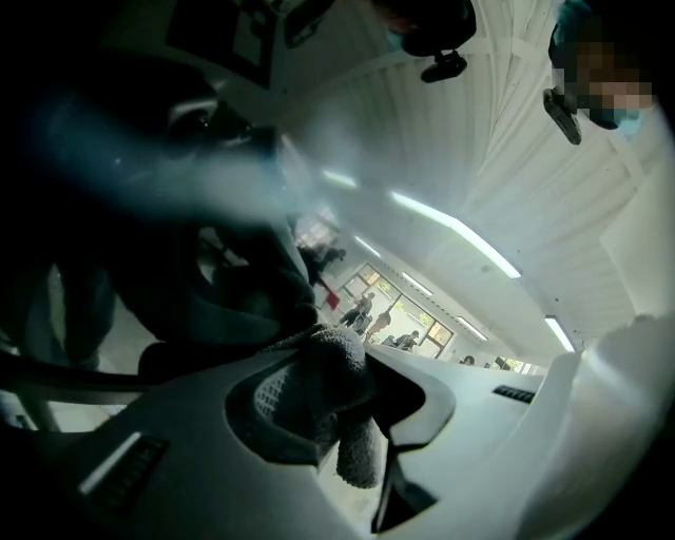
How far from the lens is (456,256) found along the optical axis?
2723mm

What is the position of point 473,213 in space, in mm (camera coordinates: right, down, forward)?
(1921, -737, 1761)

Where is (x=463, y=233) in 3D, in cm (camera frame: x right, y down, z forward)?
(159.0, -40.5, 165.0)

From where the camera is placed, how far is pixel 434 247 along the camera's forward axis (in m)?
2.971

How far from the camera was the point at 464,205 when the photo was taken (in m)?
1.772

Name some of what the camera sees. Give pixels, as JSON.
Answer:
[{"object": "cloth", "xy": [330, 388]}]

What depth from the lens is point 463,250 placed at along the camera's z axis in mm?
2462

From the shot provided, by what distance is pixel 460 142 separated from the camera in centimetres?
119.4

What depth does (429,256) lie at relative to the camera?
10.821ft

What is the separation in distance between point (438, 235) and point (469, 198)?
1.059 meters

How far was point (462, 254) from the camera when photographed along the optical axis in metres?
2.561

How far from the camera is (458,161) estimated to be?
1.393 meters
